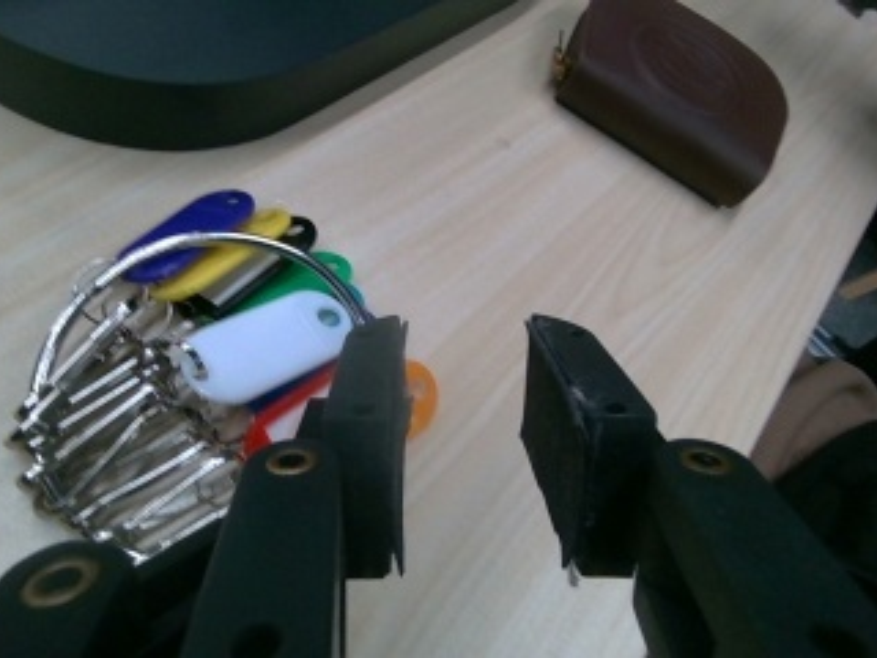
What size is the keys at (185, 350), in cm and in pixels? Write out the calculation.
Actual span ≈ 9.9 cm
Endpoints: (60, 519), (286, 215)
Span in pixels = sqrt((286 - 60)^2 + (519 - 215)^2) = 379 px
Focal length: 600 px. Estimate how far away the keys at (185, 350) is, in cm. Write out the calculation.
Distance from the camera = focal length * actual span / span in pixels = 600 * 9.9 / 379 = 15.7 cm
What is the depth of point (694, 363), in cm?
23.0
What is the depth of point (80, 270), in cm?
16.5
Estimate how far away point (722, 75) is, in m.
0.272
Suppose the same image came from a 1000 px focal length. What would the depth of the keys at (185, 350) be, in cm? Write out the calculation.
Distance from the camera = focal length * actual span / span in pixels = 1000 * 9.9 / 379 = 26.1 cm
